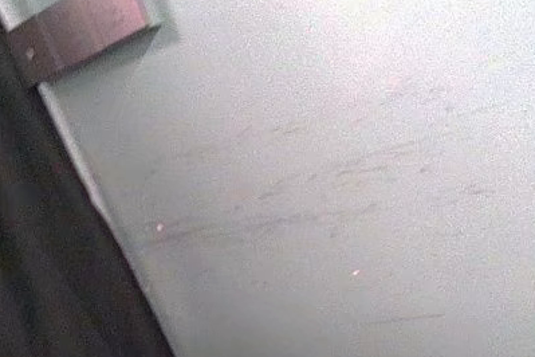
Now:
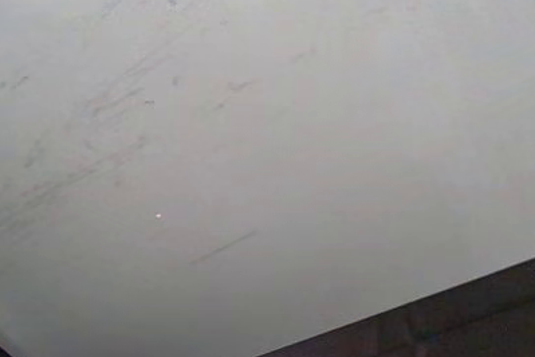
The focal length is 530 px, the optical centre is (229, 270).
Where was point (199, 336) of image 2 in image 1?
out of view
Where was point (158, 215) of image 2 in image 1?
[355, 273]
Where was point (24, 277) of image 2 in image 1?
[214, 284]
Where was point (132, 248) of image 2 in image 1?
[318, 293]
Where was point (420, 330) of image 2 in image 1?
out of view
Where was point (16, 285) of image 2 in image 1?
[203, 288]
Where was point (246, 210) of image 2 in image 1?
[436, 294]
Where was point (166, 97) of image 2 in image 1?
[409, 180]
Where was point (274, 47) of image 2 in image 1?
[524, 169]
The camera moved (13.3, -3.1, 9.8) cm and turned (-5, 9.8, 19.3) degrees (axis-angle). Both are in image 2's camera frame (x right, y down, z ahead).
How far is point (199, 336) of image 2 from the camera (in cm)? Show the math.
Same point in image 1: out of view, so can't triangulate
Depth ~ 86.9 cm
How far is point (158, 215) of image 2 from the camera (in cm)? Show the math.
Same point in image 1: (355, 273)
Lens distortion: small
With the camera's turn undone = (355, 273) rotated by (5, -9.8, -19.3) degrees = (251, 202)
Shift in x = 251 - 158 = 93 px
Pixels from centre = 251 - 229 = 22 px
Depth = (focal length * move right - pixels from centre * move ahead) / shift = (530 * 13.3 - 22 * 9.8) / 93 = (7049 - 215.6) / 93 = 6833.4 / 93 = 73.5 cm
